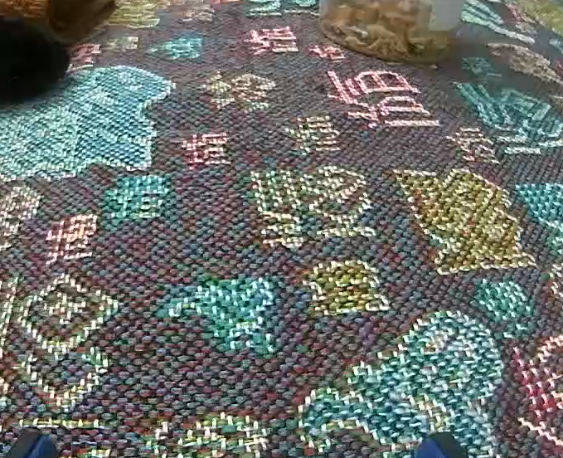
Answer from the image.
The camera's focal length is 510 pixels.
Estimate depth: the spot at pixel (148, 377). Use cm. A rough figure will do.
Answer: 13 centimetres
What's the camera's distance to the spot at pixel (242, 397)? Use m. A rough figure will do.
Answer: 0.12 metres
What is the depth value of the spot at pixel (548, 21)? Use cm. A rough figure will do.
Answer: 37 centimetres
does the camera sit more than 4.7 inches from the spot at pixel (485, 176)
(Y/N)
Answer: Y
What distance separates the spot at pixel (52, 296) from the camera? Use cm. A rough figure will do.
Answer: 15 centimetres
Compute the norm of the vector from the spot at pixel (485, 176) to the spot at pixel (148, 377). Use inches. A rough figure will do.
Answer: 6 inches
